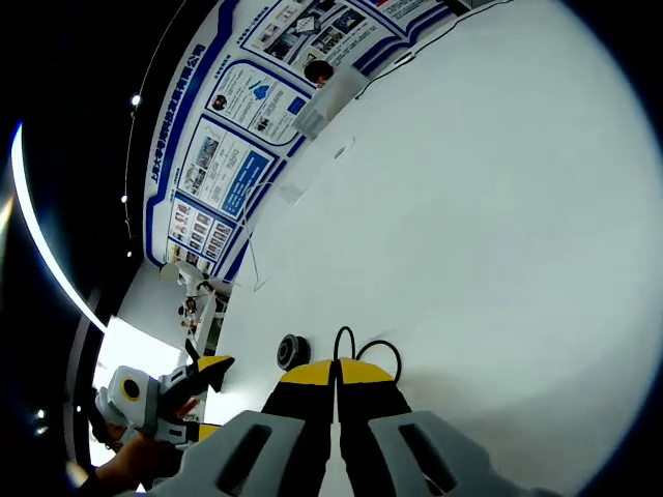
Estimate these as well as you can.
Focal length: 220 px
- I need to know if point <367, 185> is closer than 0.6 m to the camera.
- yes
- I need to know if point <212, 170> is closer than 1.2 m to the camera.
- no
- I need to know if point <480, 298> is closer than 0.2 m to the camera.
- yes
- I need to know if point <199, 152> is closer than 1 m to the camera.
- no
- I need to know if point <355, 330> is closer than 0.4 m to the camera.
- yes
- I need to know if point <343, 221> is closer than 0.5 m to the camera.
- yes
